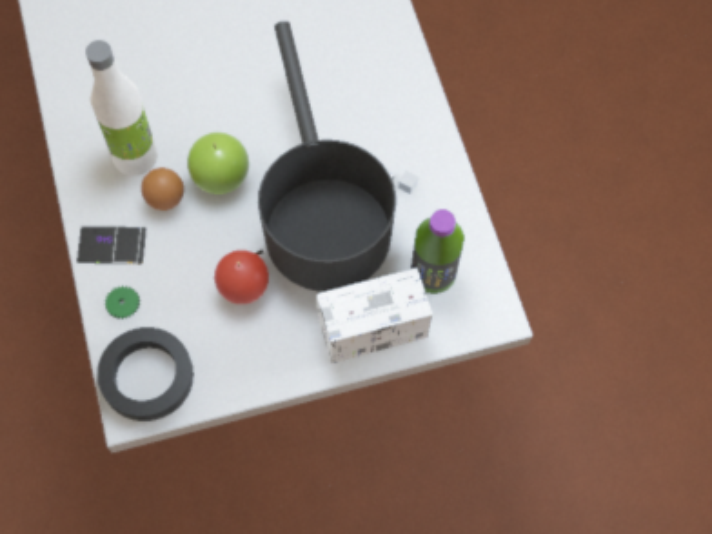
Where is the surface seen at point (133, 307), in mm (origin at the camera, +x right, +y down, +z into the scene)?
(-280, 52, 1336)

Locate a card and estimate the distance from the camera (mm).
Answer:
(111,246), 1379 mm

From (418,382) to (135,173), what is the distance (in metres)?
0.746

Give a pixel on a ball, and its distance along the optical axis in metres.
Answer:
[162, 189], 1.357 metres

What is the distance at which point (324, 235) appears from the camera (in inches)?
54.54

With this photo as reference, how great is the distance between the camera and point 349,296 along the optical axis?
1269 millimetres

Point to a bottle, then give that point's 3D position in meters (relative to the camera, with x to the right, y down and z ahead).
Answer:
(438, 251), at (0.097, -0.018, 1.257)

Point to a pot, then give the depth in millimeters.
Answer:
[324, 198], 1408 millimeters

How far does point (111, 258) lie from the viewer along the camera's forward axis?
1372 millimetres

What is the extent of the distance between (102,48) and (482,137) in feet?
3.562

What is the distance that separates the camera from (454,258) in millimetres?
1275

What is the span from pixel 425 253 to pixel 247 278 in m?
0.219

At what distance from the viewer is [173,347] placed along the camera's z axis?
1296 millimetres

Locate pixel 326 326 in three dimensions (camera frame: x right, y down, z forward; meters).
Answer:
(-0.035, 0.070, 1.255)

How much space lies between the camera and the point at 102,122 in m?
1.316

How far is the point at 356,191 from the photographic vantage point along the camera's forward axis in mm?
1413

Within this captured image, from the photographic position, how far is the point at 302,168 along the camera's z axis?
4.532 feet
